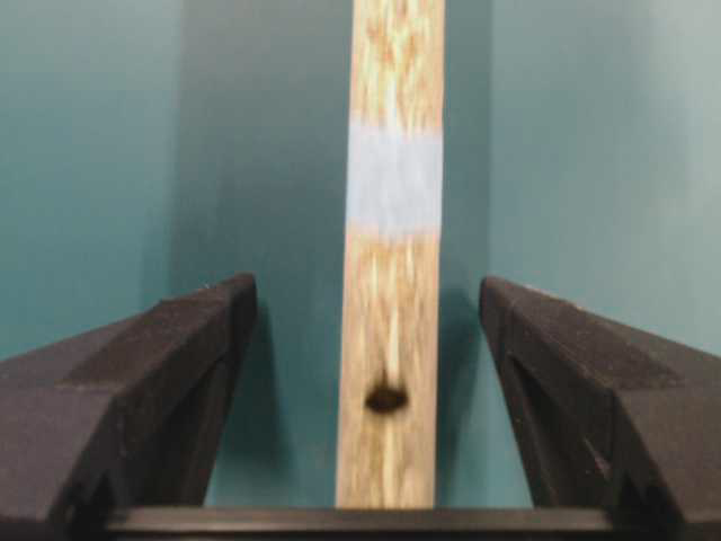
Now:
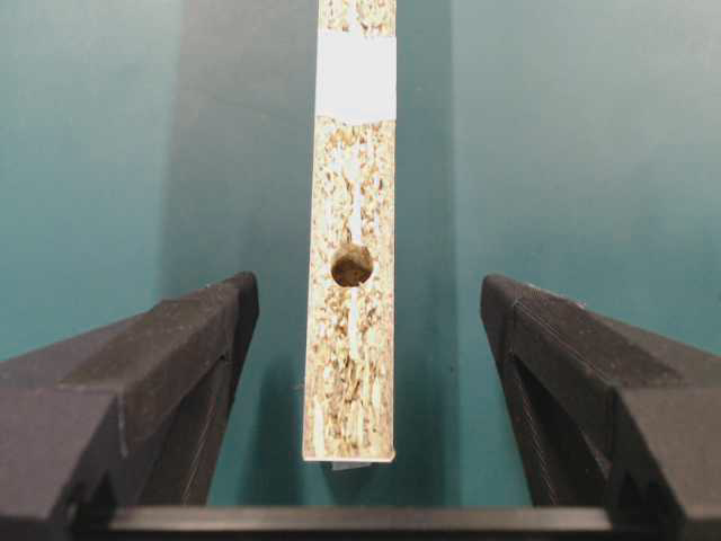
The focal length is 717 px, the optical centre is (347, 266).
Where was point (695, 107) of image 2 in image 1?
out of view
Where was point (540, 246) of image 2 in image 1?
hidden
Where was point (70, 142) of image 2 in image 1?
[60, 191]
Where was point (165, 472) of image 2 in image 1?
on the gripper
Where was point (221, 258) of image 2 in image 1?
hidden
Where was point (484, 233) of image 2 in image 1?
hidden
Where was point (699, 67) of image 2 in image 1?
out of view
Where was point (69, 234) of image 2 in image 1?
[64, 295]
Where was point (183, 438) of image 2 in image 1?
on the gripper
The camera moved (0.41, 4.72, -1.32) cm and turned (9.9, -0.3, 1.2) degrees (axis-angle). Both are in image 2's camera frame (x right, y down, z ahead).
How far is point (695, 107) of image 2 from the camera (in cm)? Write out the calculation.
Match in image 1: out of view, so can't triangulate
Depth ≈ 20.0 cm
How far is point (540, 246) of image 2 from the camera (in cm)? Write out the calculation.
Match in image 1: hidden, so can't triangulate
Depth ≈ 18.9 cm
